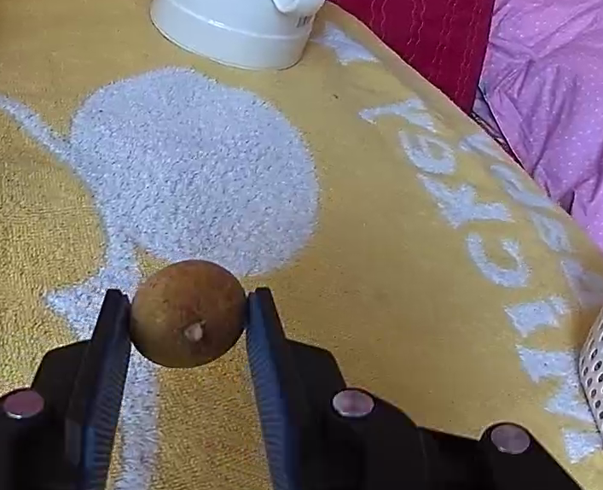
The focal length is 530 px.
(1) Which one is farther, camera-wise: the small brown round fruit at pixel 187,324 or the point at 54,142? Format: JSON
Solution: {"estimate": "point at 54,142"}
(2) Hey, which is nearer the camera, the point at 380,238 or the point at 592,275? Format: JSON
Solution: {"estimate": "point at 380,238"}
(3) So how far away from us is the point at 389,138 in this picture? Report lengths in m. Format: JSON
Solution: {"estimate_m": 0.359}
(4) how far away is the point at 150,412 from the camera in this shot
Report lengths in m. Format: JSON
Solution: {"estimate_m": 0.173}
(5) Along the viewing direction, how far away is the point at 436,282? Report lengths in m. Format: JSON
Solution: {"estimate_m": 0.276}
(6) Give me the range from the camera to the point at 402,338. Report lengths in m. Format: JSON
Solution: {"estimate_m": 0.242}
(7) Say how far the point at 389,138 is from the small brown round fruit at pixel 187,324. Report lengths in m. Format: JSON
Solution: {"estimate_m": 0.275}
